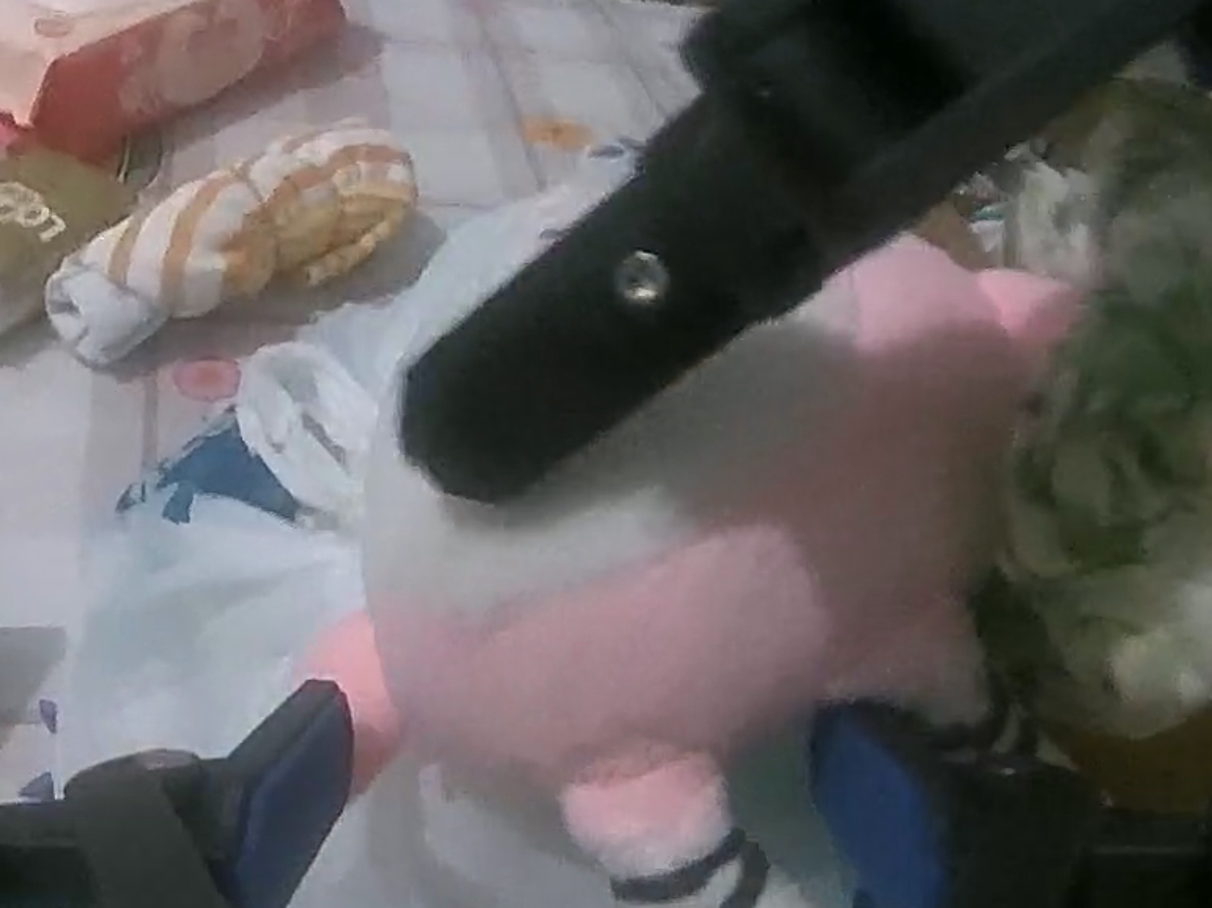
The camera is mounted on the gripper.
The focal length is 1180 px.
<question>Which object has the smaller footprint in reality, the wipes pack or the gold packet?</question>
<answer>gold packet</answer>
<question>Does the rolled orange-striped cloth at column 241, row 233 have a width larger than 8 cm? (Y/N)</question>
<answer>N</answer>
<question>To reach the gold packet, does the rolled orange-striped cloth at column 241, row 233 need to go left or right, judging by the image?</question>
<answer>left</answer>
